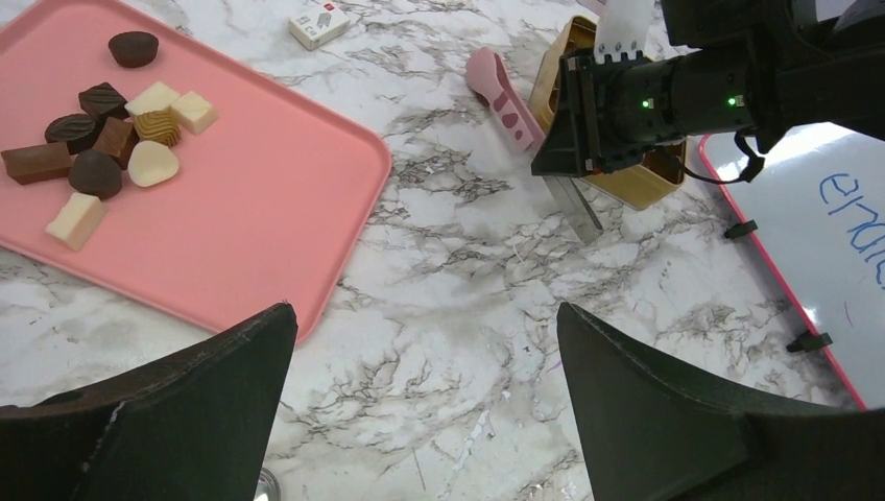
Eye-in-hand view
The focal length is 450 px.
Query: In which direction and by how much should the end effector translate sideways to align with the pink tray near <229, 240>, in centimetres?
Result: It comes to 16.2 centimetres left.
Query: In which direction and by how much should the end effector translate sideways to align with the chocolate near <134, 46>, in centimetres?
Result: It comes to 24.6 centimetres left.
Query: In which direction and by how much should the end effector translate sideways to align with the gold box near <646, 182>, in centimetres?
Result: It comes to 22.7 centimetres right.
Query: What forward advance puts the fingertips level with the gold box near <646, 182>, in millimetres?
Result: Approximately 293 millimetres.
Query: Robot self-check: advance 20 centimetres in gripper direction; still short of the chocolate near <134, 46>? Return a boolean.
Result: True
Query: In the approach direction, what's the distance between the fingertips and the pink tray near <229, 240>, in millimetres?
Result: I'd say 155 millimetres.
